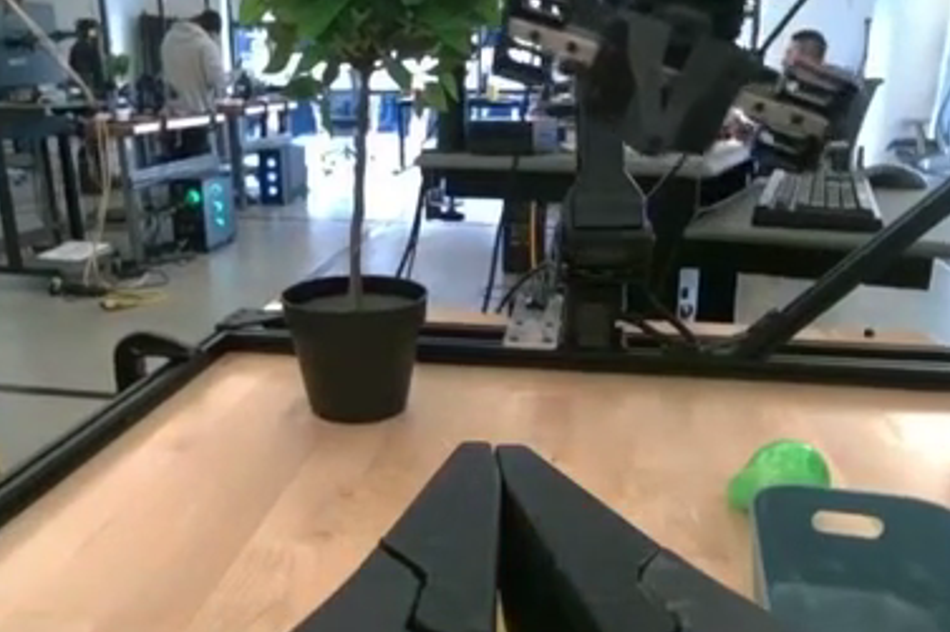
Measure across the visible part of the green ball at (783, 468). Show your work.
Physical size ≈ 5.9 cm
Endpoints: (729, 484), (824, 458)
Size in pixels = √((824 - 729)² + (484 - 458)²) = 98 px
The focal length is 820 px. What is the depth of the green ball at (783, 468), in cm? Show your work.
Distance = focal length × physical size / size in pixels = 820 × 5.9 / 98 = 49.4 cm
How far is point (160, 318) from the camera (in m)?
3.77
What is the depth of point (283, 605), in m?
0.44
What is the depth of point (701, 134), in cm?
40.7
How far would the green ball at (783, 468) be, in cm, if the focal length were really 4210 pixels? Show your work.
Distance = focal length × physical size / size in pixels = 4210 × 5.9 / 98 = 253.5 cm
